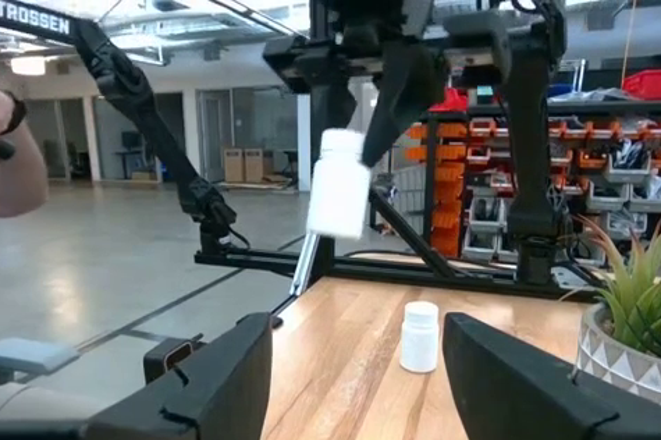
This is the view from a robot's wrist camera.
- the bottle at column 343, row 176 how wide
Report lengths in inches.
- 1.4 in.
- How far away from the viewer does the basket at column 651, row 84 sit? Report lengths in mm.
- 1930 mm.
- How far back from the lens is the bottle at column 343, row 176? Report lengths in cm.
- 30.1 cm.
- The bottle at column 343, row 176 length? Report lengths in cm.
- 7.2 cm.
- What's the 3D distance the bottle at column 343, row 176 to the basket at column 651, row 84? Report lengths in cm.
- 228.2 cm.
